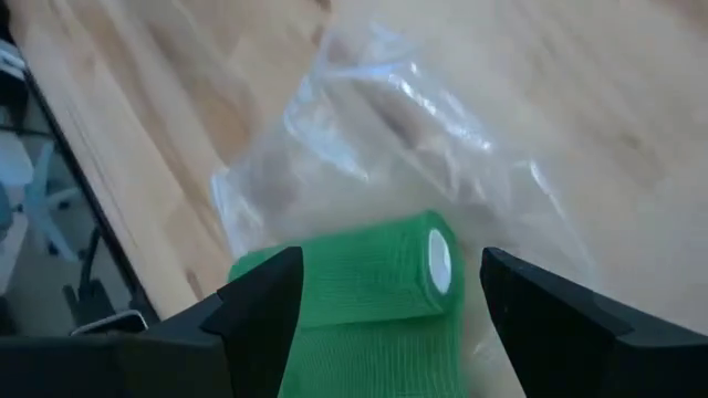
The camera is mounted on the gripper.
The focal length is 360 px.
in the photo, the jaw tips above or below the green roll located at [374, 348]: above
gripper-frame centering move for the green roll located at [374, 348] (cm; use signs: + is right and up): -0.6, -4.2
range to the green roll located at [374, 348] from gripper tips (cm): 4.4
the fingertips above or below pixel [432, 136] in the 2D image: below
